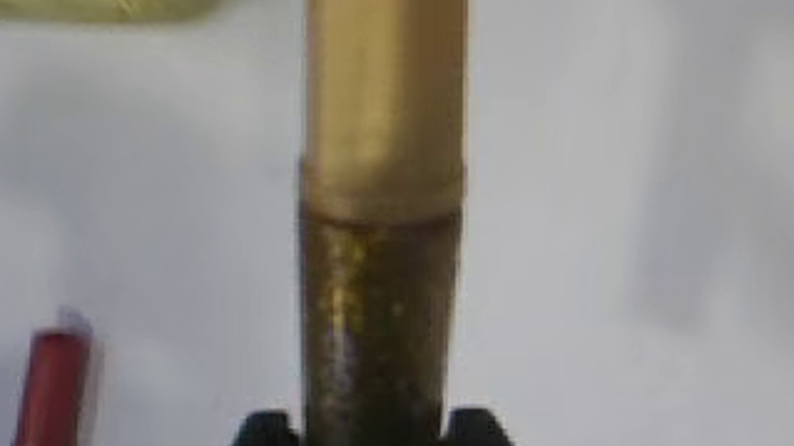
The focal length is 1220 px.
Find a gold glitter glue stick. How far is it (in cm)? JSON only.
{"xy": [384, 88], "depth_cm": 8.7}
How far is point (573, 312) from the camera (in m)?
0.250
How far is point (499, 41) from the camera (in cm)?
25.3
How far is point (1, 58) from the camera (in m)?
0.328
